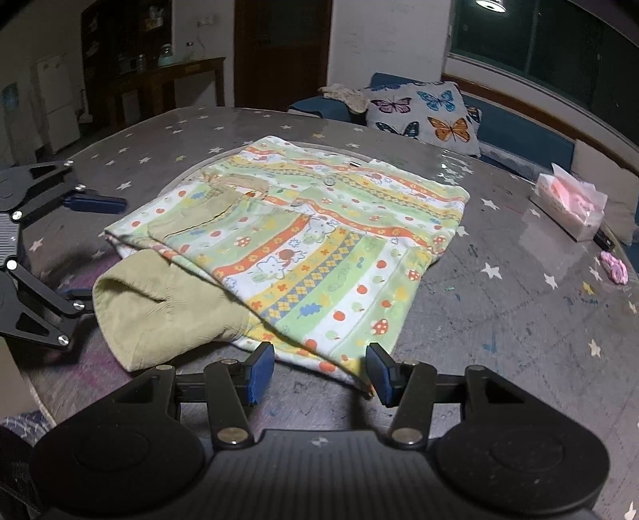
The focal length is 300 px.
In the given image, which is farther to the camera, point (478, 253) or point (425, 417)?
point (478, 253)

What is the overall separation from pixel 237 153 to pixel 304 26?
2183 millimetres

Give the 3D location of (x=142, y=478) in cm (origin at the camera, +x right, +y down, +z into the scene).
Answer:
(-3.1, 3.5, 3.6)

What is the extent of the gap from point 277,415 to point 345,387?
44 mm

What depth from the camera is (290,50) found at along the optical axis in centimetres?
186.6

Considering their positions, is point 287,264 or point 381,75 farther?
point 381,75

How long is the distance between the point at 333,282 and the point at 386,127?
4.585 feet

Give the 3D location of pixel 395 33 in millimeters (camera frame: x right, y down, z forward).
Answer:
(491, -1573, 1393)

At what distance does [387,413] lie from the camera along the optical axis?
15.8 cm

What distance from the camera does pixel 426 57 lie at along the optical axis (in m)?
1.43

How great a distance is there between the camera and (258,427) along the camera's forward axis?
0.486 ft

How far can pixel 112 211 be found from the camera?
20.4 centimetres

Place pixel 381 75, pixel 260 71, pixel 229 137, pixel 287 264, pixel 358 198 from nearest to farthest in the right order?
pixel 287 264
pixel 358 198
pixel 229 137
pixel 381 75
pixel 260 71

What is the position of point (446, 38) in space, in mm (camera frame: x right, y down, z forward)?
(799, -1502, 1287)

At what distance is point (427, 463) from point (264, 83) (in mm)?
2725

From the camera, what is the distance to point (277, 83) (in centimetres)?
208.4

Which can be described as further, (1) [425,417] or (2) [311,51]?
(2) [311,51]

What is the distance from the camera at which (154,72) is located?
148.2 centimetres

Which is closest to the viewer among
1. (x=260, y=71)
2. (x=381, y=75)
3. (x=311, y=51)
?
(x=381, y=75)

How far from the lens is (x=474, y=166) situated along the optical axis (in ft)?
1.57

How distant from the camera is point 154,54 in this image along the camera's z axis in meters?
1.90

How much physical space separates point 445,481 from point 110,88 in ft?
10.01

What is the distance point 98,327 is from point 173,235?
0.349ft
